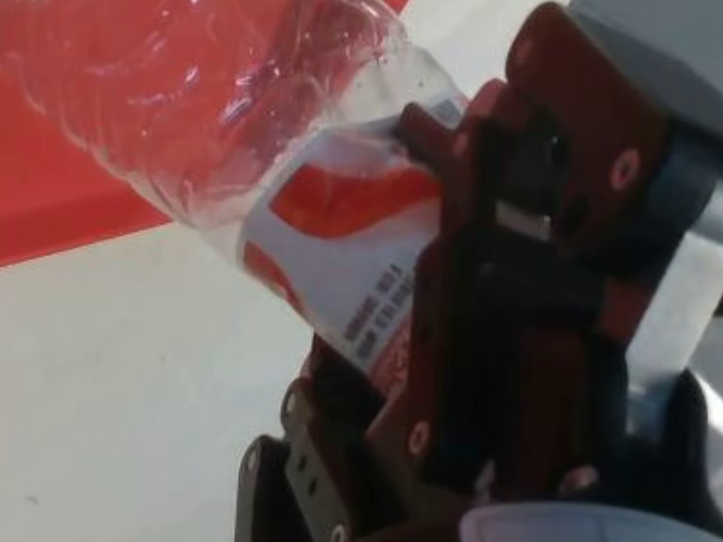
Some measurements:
Check whether the spot at column 77, row 248 lies at a greater depth than the spot at column 106, row 375. (Y/N)
Answer: N
Check whether the spot at column 227, row 408 lies at a greater depth than the spot at column 200, row 273. (Y/N)
Answer: Y
Check whether the spot at column 106, row 233 lies at a greater depth than the spot at column 479, row 2. (Y/N)
Answer: N
Quick one: depth of the spot at column 285, row 344?
Answer: Estimated at 65.2 cm.
What's the as-the-crow-flies distance from the spot at column 479, row 2 to the spot at column 200, row 273?
Answer: About 18.3 cm, straight-line.
